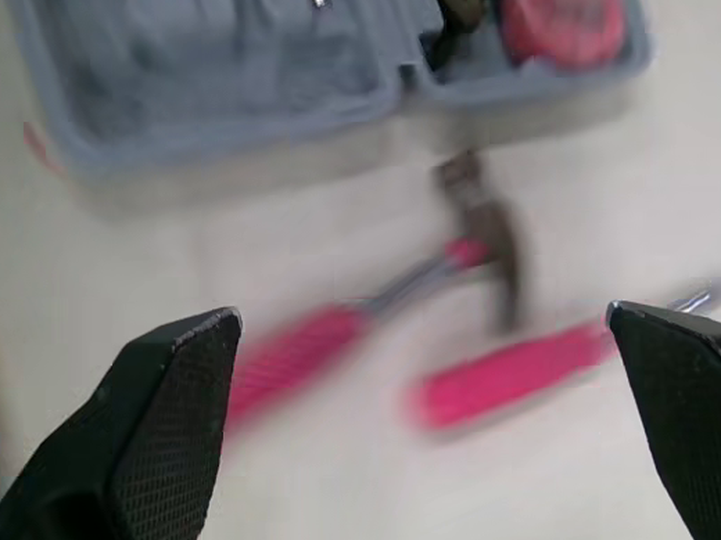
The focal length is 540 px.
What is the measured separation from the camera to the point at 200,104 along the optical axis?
18.5cm

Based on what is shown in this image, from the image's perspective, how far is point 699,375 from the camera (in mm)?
73

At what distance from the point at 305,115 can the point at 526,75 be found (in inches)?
3.74

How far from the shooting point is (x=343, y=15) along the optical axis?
200mm

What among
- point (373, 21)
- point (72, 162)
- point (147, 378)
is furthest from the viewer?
point (373, 21)

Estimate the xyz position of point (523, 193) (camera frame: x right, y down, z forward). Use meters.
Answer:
(0.067, -0.032, 0.224)

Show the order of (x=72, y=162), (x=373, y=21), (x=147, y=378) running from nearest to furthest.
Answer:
(x=147, y=378) → (x=72, y=162) → (x=373, y=21)

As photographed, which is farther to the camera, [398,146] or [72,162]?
[398,146]

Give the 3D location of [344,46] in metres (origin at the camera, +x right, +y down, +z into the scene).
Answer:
(-0.006, -0.082, 0.200)

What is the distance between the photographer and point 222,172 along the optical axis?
182mm

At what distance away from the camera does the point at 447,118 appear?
215 mm

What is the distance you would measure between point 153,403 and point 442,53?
18.3 cm

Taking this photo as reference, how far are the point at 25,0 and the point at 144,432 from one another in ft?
0.539

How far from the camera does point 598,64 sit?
0.729ft

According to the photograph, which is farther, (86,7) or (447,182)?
(447,182)

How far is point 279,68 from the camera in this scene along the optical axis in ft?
0.632

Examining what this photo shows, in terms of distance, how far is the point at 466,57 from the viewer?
8.38 inches

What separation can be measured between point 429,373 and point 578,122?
5.09 inches

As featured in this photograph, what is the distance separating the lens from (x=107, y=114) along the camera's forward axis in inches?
6.97

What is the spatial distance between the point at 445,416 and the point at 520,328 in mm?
48

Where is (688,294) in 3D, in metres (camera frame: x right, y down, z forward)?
(0.151, 0.011, 0.244)

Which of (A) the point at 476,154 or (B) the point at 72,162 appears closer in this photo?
(B) the point at 72,162

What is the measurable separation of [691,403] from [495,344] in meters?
0.140
